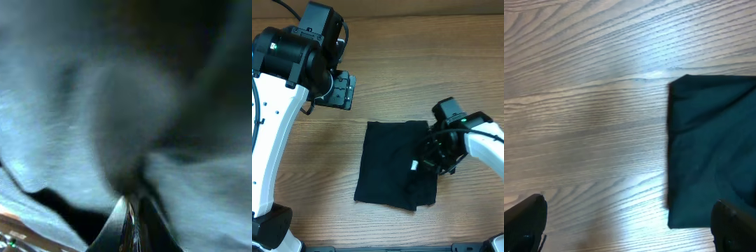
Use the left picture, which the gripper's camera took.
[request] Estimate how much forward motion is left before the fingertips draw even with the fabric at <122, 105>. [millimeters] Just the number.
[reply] 30
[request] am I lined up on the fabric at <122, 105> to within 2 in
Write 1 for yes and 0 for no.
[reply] 1
